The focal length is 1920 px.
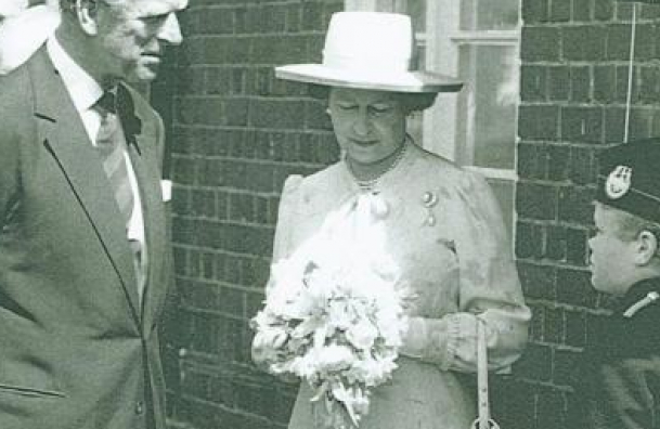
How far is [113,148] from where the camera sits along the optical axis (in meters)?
4.89

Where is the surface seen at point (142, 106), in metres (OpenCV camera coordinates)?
(-0.51, -0.29, 5.20)

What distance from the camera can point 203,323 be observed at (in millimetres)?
8644

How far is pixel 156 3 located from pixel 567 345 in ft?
7.44

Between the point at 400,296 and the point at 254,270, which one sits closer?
the point at 400,296

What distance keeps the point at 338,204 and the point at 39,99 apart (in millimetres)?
1156

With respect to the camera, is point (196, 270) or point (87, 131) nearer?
point (87, 131)

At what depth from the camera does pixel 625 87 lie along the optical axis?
610cm

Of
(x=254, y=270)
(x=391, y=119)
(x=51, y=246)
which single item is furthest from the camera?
(x=254, y=270)

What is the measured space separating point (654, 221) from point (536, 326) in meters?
1.77

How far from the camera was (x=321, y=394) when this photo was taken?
5145mm

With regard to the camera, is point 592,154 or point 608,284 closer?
point 608,284

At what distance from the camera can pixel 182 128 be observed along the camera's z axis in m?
8.85

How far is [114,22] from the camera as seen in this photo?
469cm

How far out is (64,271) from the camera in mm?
4585

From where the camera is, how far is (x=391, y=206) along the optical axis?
5.41 meters

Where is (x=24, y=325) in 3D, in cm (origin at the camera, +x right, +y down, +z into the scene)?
(-73, 27, 457)

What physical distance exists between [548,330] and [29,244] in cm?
238

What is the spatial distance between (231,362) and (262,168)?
0.89 metres

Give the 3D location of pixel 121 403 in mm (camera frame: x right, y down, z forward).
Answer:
(-513, 467, 4729)

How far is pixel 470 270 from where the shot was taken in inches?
208

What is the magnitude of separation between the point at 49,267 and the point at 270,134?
3.59 m

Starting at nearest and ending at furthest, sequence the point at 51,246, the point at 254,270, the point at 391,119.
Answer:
the point at 51,246
the point at 391,119
the point at 254,270
